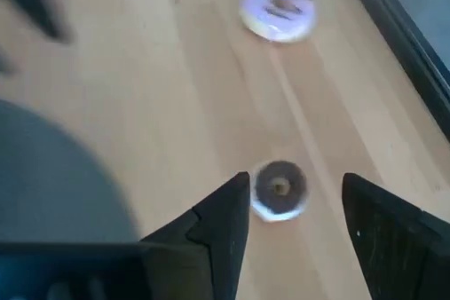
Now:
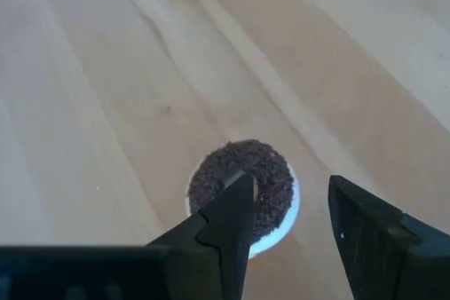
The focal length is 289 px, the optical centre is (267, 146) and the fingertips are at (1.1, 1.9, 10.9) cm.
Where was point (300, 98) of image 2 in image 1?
[314, 139]
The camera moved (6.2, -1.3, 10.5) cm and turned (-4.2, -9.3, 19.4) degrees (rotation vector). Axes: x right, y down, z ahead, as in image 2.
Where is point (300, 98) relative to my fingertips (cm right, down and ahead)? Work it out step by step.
Match in image 1: (314, 139)
Lens distortion: small
With the camera's turn undone = (314, 139) rotated by (4.2, 9.3, -19.4) degrees = (354, 93)
Disparity in x = 354 − 300 = 54 px
Pixels from centre = 354 − 267 = 87 px
Depth = (focal length × move right − pixels from centre × move ahead) / disparity = (289 × 6.2 − 87 × 10.5) / 54 = (1791.8 − 913.5) / 54 = 878.3 / 54 = 16.3 cm
Right of the camera = (x − centre x) × depth / focal length = (300 − 267) × 16.3 / 289 = 1.9 cm
Down from the camera = (y − centre y) × depth / focal length = (98 − 146) × 16.3 / 289 = -2.7 cm
Offset = (right, down, depth) − fingertips = (1.9, -2.7, 16.3) − (1.1, 1.9, 10.9) = (0.8, -4.6, 5.4) cm
Between the fingers? no
